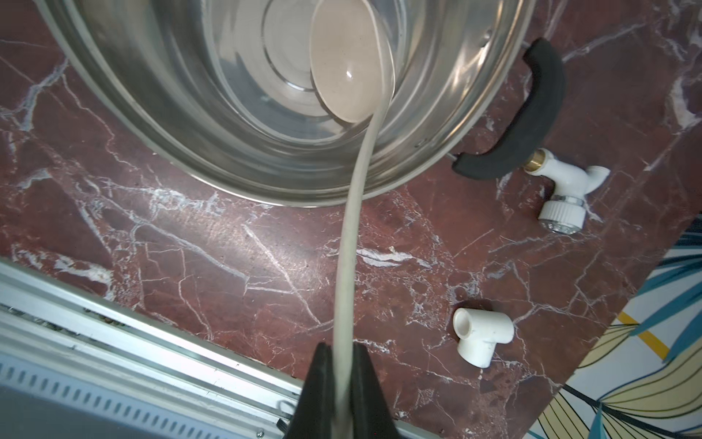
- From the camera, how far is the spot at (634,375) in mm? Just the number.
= 367
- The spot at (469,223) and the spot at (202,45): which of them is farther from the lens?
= spot at (469,223)
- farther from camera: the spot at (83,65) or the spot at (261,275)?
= spot at (261,275)
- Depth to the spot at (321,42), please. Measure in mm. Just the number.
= 200
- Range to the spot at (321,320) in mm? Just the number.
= 303
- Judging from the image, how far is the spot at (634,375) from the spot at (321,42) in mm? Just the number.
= 596
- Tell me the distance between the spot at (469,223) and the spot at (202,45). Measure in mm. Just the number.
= 326
